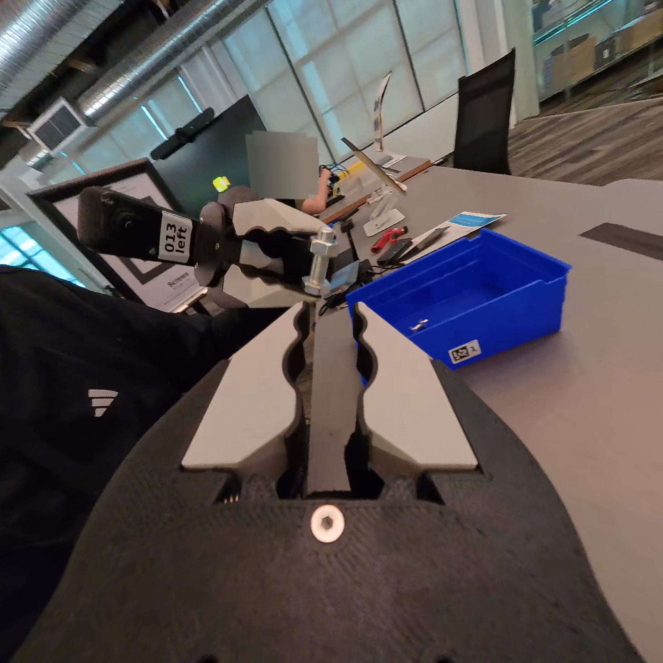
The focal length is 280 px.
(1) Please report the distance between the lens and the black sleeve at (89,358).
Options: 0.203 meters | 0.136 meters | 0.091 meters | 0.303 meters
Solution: 0.303 meters
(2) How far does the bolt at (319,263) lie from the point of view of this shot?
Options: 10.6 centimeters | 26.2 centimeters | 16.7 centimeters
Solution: 16.7 centimeters
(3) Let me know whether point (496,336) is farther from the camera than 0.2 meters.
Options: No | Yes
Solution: Yes
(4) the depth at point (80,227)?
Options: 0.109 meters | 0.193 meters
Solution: 0.193 meters
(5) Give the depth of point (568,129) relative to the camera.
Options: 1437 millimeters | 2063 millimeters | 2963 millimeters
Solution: 2963 millimeters
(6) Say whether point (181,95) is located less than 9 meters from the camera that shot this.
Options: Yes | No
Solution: Yes
